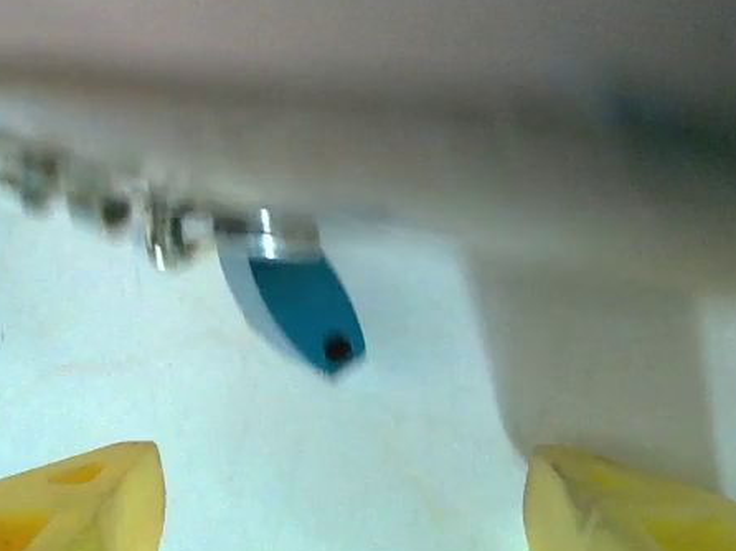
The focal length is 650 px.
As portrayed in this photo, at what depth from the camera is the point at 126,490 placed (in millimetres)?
77

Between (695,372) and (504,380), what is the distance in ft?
0.088

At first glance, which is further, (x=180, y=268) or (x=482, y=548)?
(x=180, y=268)

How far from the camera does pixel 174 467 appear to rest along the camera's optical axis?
134 mm

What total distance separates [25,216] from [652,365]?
6.02 inches

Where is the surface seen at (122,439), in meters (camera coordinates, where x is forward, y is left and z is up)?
(0.142, 0.054, -0.036)

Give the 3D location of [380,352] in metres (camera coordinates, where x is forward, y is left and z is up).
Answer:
(0.114, -0.002, -0.013)

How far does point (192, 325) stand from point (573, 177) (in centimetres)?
8.1

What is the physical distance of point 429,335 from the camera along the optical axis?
0.110 metres

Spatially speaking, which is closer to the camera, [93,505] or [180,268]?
[93,505]

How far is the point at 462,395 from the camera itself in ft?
0.350

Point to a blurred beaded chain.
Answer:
(27, 178)

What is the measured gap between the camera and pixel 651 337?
0.310 feet

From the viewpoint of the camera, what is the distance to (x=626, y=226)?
9.7cm

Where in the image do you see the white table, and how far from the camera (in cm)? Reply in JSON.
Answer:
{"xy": [9, 393], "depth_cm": 16.3}

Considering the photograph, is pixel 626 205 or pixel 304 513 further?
pixel 304 513

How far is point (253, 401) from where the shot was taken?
0.414ft

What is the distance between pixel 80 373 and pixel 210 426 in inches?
1.66

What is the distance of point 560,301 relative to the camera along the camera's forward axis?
101 millimetres
